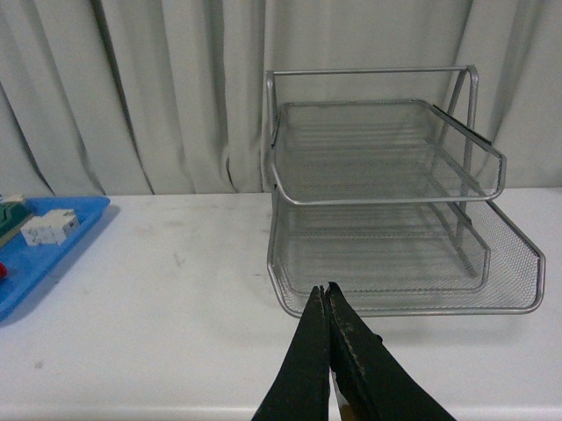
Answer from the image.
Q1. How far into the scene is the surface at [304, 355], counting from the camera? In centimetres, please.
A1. 7.0 cm, roughly.

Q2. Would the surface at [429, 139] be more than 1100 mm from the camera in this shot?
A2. No

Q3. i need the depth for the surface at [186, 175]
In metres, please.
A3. Around 0.709 m.

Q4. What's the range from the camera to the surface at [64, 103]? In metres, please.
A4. It's about 0.623 m away.

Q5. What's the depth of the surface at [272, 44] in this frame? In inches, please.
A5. I'd say 22.2 in.

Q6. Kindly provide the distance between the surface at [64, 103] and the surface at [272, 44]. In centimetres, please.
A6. Just about 38.8 cm.

